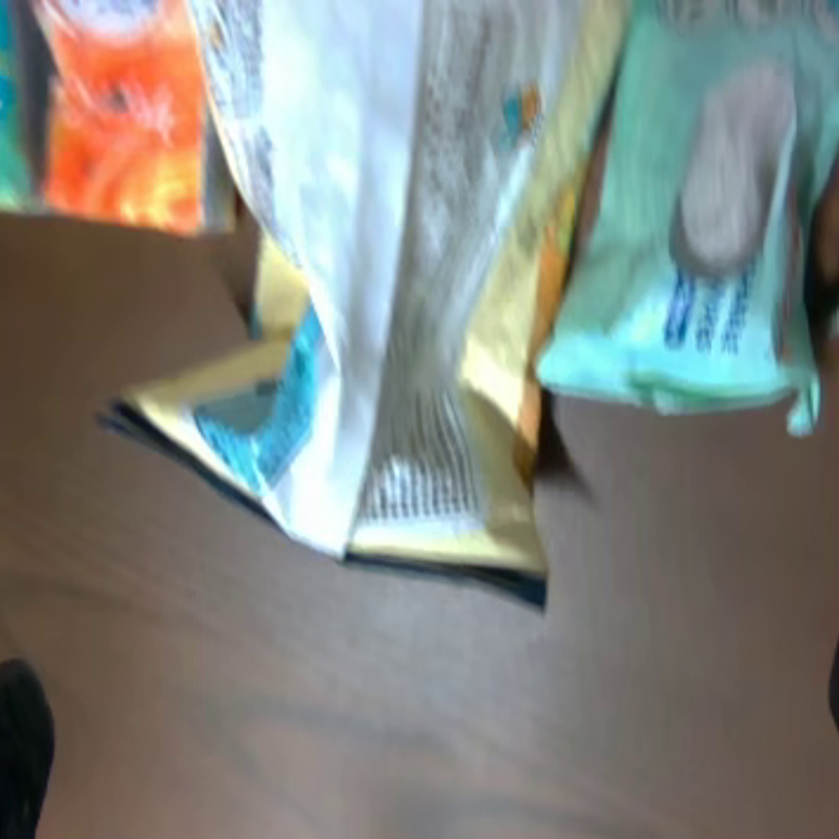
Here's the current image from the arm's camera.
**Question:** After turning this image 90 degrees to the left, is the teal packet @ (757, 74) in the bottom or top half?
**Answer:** Top

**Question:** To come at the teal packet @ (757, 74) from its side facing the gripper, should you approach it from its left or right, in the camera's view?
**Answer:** Left

